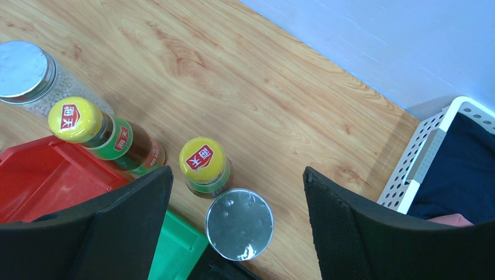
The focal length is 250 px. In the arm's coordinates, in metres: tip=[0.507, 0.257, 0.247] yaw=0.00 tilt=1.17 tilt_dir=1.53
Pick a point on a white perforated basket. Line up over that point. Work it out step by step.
White perforated basket: pixel (411, 172)
Spot straight below the gripper: (230, 185)
Offset right in the picture ≈ 0.229 m
Offset up in the picture ≈ 0.028 m
Picture right, in the arm's axes = (cos(yaw), sin(yaw)) = (cos(0.00), sin(0.00)) = (1.000, 0.000)
Picture up, in the arm's axes = (-sin(yaw), cos(yaw)) = (0.000, 1.000)
Move = offset right × picture right + offset up × picture up = 0.229 × (1.000, 0.000) + 0.028 × (0.000, 1.000) = (0.229, 0.028) m
Goal = tip + move = (0.507, 0.257) + (0.229, 0.028) = (0.736, 0.285) m
Distance to move = √(0.229² + 0.028²) = 0.231 m
Lined up before moving (within 0.02 m)? 0.231 ≥ 0.02, so no
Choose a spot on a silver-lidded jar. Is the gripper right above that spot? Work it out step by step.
Silver-lidded jar: pixel (38, 81)
Spot straight below the gripper: (230, 185)
Offset right in the picture ≈ -0.174 m
Offset up in the picture ≈ 0.088 m
Picture right, in the arm's axes = (cos(yaw), sin(yaw)) = (cos(0.00), sin(0.00)) = (1.000, 0.000)
Picture up, in the arm's axes = (-sin(yaw), cos(yaw)) = (0.000, 1.000)
Move = offset right × picture right + offset up × picture up = -0.174 × (1.000, 0.000) + 0.088 × (0.000, 1.000) = (-0.174, 0.088) m
Goal = tip + move = (0.507, 0.257) + (-0.174, 0.088) = (0.333, 0.345) m
Distance to move = √((-0.174)² + 0.088²) = 0.195 m
Lined up (within 0.02 m)? 0.195 ≥ 0.02, so no
